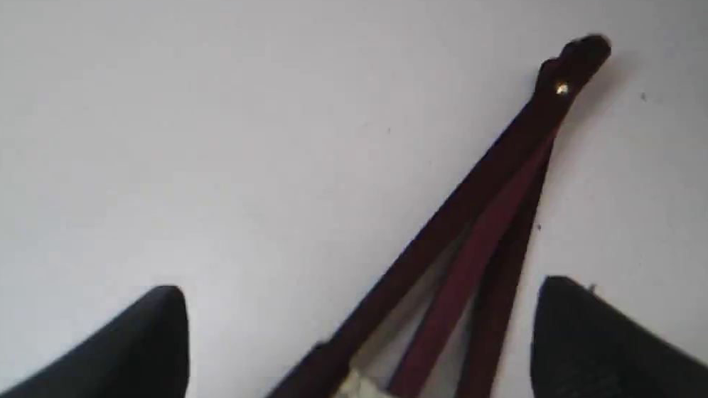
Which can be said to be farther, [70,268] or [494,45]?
[494,45]

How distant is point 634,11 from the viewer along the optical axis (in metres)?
0.246

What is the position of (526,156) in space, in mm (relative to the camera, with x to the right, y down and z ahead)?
(57, -14, 213)

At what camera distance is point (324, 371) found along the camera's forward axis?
0.617ft

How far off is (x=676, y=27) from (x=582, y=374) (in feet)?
0.637

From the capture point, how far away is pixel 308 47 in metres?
0.229

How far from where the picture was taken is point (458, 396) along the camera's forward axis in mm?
199

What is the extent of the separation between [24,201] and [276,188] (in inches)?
3.11

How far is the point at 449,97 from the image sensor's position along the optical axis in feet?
0.751

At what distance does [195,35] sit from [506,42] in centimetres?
11.4

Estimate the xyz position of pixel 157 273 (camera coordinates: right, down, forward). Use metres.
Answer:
(-0.062, 0.023, 0.202)

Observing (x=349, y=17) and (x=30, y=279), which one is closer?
(x=30, y=279)

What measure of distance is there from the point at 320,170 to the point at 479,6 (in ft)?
0.293

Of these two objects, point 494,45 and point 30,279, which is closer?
point 30,279

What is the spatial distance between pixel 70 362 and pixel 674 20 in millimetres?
244

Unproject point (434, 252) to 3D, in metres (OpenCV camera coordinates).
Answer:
(0.025, 0.017, 0.201)

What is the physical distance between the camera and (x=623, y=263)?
0.720ft

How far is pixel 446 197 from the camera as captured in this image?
21.9cm

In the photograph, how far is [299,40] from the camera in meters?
0.229

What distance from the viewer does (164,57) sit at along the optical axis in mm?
221

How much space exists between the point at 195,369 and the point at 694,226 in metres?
0.174
